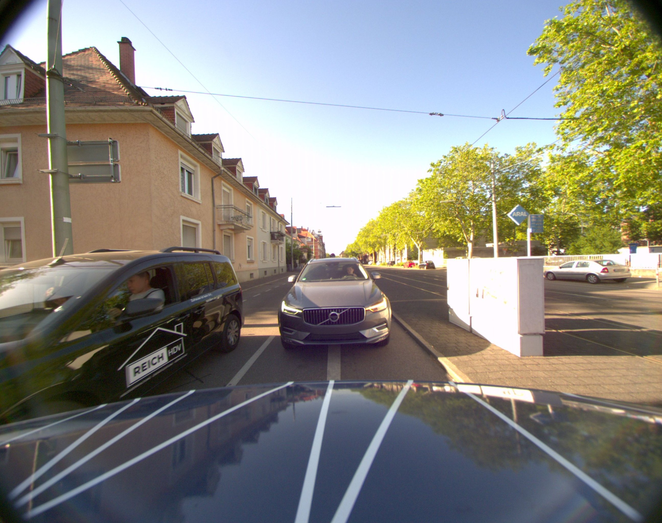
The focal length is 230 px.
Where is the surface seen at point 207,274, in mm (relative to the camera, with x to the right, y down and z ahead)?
(-2018, 172, 3764)

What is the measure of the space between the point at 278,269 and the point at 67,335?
2820cm

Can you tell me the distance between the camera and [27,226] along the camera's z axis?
922cm

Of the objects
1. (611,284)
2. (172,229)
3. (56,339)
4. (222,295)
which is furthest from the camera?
(611,284)

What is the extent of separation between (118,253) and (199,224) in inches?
157

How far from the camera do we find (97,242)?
9226 mm

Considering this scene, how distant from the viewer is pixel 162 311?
3100 millimetres

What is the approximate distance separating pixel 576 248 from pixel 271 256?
108 ft

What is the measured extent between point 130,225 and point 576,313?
15.0 meters

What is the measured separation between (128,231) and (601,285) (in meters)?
24.5

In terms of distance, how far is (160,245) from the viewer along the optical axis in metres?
9.71

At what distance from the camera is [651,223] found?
35.5 m

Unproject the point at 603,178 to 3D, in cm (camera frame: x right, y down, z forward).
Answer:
(1448, -458, 1241)

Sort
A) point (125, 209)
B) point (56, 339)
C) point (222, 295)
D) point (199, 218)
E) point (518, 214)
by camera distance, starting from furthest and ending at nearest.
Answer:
point (518, 214), point (199, 218), point (125, 209), point (222, 295), point (56, 339)

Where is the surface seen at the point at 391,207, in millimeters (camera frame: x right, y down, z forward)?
(12760, -12129, 50057)

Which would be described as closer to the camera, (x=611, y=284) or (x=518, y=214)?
(x=611, y=284)

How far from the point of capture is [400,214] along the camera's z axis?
41394 millimetres

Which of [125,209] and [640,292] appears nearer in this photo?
[125,209]

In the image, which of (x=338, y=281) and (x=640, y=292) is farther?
(x=640, y=292)

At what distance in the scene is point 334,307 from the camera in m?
3.56

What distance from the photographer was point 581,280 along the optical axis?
14438mm

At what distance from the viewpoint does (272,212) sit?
84.9 feet

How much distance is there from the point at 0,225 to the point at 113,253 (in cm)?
462
